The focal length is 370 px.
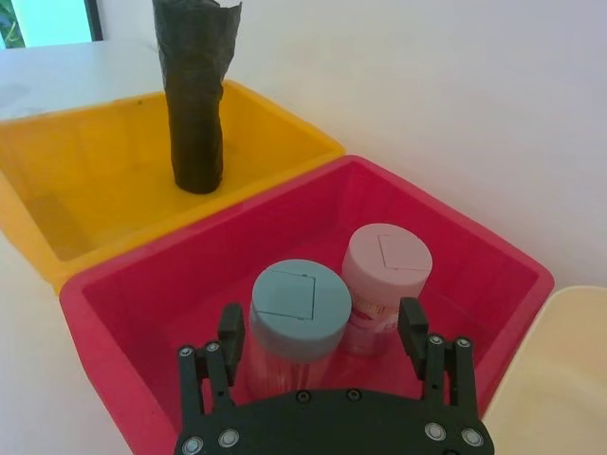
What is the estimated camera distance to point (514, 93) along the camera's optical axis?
0.245 meters

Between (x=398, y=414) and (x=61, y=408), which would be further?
(x=61, y=408)

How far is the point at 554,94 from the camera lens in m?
0.229

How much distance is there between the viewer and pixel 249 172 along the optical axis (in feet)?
1.177

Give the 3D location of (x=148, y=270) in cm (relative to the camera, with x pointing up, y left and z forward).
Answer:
(-2.3, 8.1, 19.7)

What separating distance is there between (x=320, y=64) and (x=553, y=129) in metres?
0.206

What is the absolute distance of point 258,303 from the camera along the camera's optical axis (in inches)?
6.15

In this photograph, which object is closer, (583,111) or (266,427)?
(266,427)

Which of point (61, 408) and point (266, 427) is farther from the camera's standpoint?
point (61, 408)

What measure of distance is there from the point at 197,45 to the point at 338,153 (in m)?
0.123

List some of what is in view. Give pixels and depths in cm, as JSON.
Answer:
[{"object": "garbage bag", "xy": [197, 90], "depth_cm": 26.4}, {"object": "pink-lidded jar", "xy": [384, 270], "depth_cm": 17.5}, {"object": "blue-lidded jar", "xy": [302, 311], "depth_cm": 15.4}]

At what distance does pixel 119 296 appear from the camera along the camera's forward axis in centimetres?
19.1

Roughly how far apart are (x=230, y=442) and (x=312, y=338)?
54 millimetres

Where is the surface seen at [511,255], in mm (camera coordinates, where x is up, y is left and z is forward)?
(-16, -122, 215)

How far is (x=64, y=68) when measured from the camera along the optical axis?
484 mm

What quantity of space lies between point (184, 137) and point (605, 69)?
27.4 centimetres

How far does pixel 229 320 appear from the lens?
6.12 inches

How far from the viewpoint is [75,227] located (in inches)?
11.37
